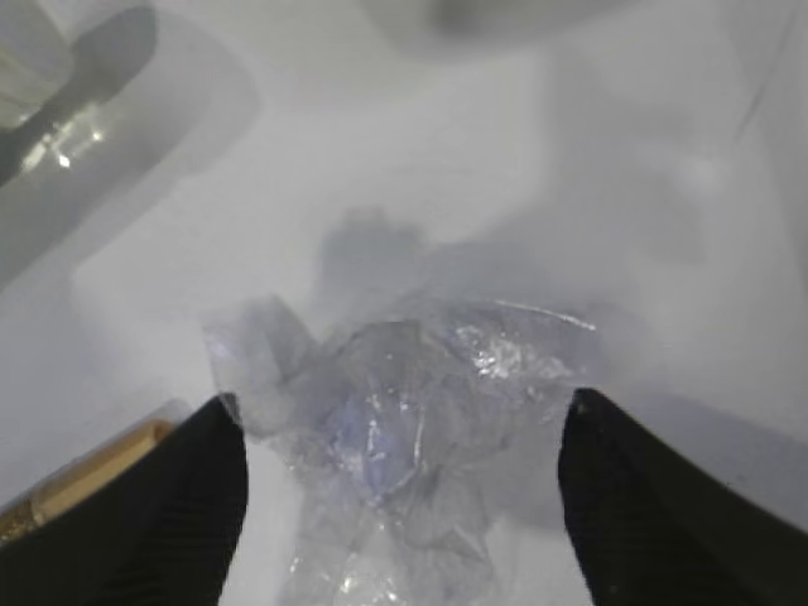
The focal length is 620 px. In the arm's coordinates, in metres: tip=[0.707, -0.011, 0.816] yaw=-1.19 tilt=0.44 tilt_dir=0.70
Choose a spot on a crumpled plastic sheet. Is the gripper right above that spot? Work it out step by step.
Crumpled plastic sheet: at (405, 417)
Where the gripper would land: (403, 403)
Error right in the image ≈ 0.000 m
Error up in the image ≈ -0.002 m
Image right, in the arm's axes = (cos(yaw), sin(yaw)) = (cos(-1.19), sin(-1.19)) = (0.372, -0.928)
Image up, in the arm's axes = (-sin(yaw), cos(yaw)) = (0.928, 0.372)
Move = error right · image right + error up · image up = 0.000 · (0.372, -0.928) + (-0.002) · (0.928, 0.372) = (-0.002, -0.001) m
Target = tip + move = (0.707, -0.011) + (-0.002, -0.001) = (0.705, -0.012) m
Distance to move = √((-0.002)² + (-0.001)²) = 0.002 m
Lined up (within 0.02 m)? 0.002 < 0.02, so yes
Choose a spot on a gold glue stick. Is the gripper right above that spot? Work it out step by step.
Gold glue stick: at (76, 486)
Where the gripper would land: (403, 403)
Error right in the image ≈ -0.075 m
Error up in the image ≈ -0.021 m
Image right, in the arm's axes = (cos(yaw), sin(yaw)) = (cos(-1.19), sin(-1.19)) = (0.372, -0.928)
Image up, in the arm's axes = (-sin(yaw), cos(yaw)) = (0.928, 0.372)
Move = error right · image right + error up · image up = -0.075 · (0.372, -0.928) + (-0.021) · (0.928, 0.372) = (-0.047, 0.062) m
Target = tip + move = (0.707, -0.011) + (-0.047, 0.062) = (0.660, 0.051) m
Distance to move = √((-0.047)² + 0.062²) = 0.078 m
Lined up (within 0.02 m)? 0.078 ≥ 0.02, so no
